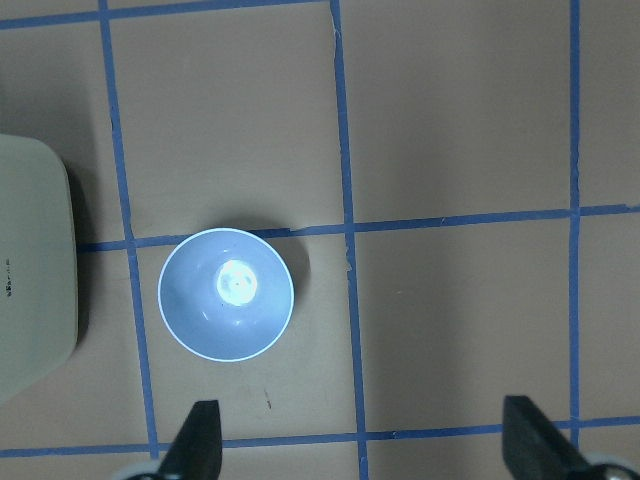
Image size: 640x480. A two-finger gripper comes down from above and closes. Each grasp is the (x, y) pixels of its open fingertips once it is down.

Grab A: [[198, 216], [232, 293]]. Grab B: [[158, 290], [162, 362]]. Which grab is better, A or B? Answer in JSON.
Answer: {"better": "A", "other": "slips"}

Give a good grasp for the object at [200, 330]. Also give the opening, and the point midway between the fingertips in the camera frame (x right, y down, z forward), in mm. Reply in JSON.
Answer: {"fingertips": [[229, 365], [230, 293]], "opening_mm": 78, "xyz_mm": [-98, 93, 490]}

